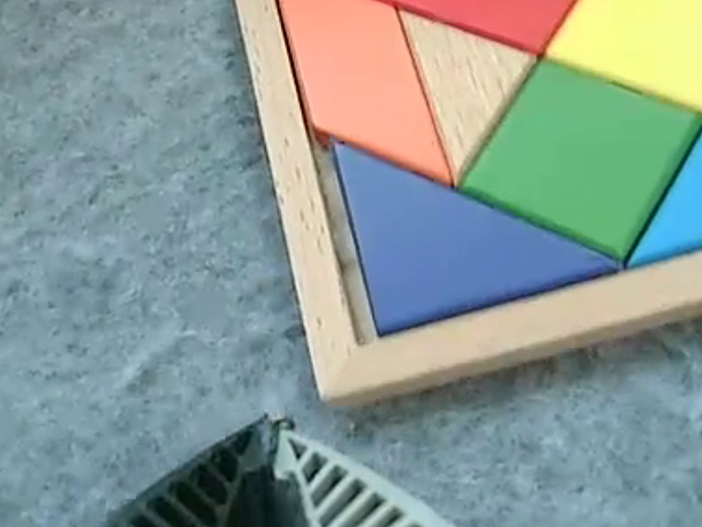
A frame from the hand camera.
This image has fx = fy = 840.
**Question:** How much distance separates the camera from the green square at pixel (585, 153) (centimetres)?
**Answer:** 17cm

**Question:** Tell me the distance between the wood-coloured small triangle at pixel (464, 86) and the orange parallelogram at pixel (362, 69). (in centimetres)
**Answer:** 2cm

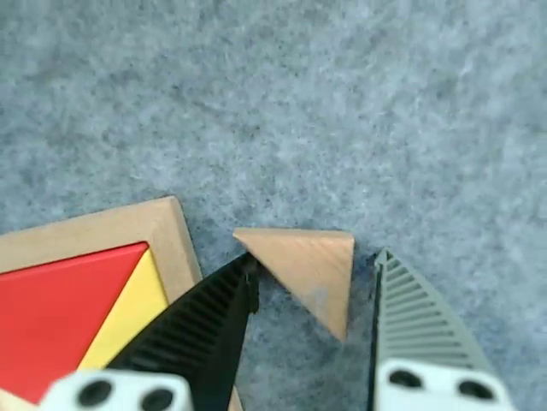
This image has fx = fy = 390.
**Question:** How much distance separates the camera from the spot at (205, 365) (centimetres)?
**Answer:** 8cm

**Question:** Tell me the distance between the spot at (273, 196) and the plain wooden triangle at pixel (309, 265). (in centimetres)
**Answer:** 2cm

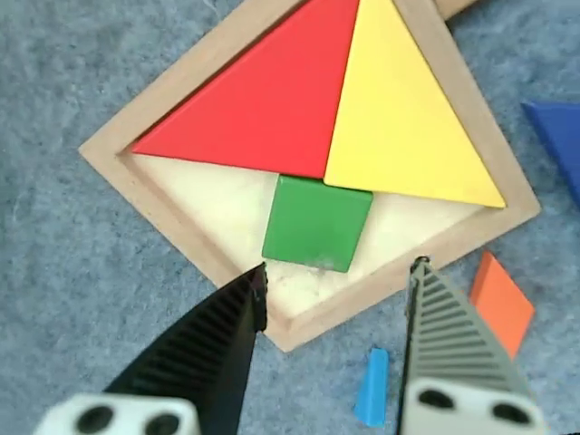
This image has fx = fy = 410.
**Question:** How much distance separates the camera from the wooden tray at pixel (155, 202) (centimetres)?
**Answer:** 15cm

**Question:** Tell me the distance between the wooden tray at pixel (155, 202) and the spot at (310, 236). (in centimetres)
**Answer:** 6cm

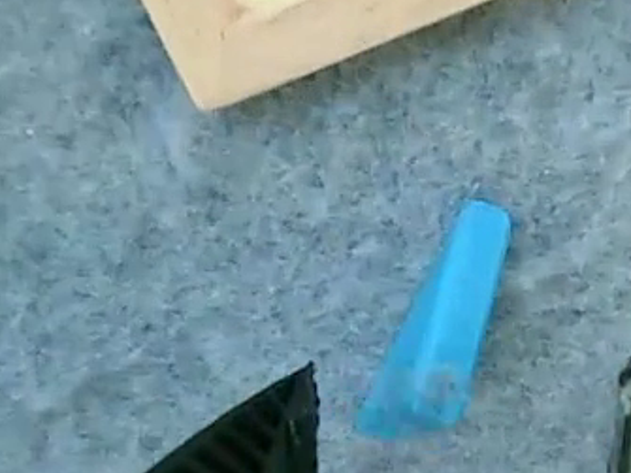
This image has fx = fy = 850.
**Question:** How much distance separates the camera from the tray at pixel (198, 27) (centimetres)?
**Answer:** 11cm

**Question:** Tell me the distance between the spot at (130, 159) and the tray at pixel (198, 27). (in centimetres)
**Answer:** 3cm

